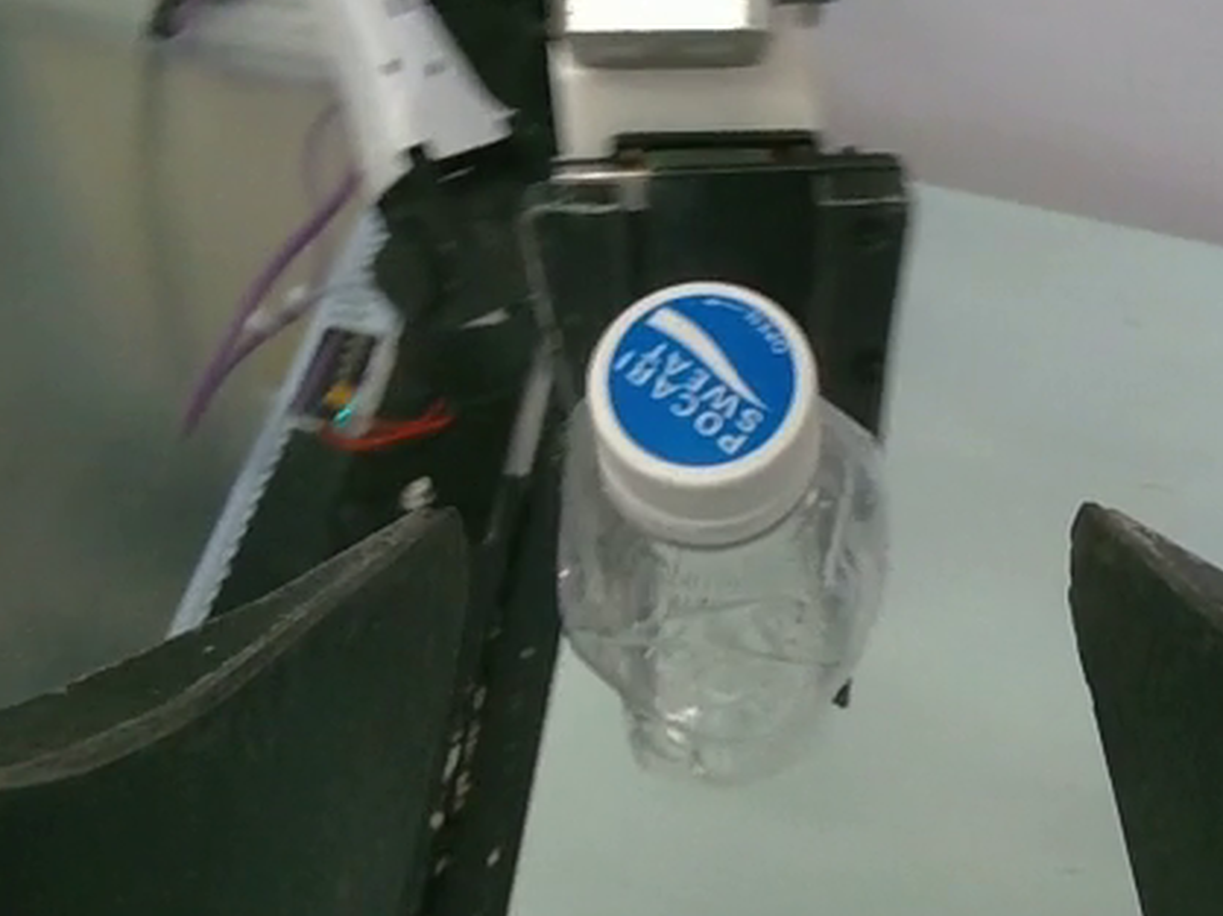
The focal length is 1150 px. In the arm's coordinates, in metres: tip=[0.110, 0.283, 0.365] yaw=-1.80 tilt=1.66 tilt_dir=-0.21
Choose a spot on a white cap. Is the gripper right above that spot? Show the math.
White cap: pixel (706, 378)
Spot straight below the gripper: (764, 528)
Offset right in the image: about -0.010 m
Offset up in the image: about 0.013 m
Image right, in the arm's axes = (cos(yaw), sin(yaw)) = (cos(-1.80), sin(-1.80)) = (-0.227, -0.974)
Image up, in the arm's axes = (-sin(yaw), cos(yaw)) = (0.974, -0.227)
Move = offset right * image right + offset up * image up = -0.010 * (-0.227, -0.974) + 0.013 * (0.974, -0.227) = (0.015, 0.007) m
New position = tip + move = (0.110, 0.283) + (0.015, 0.007) = (0.125, 0.290) m
Distance to move = sqrt(0.015^2 + 0.007^2) = 0.017 m
Lined up (within 0.02 m)? 0.017 < 0.02, so yes
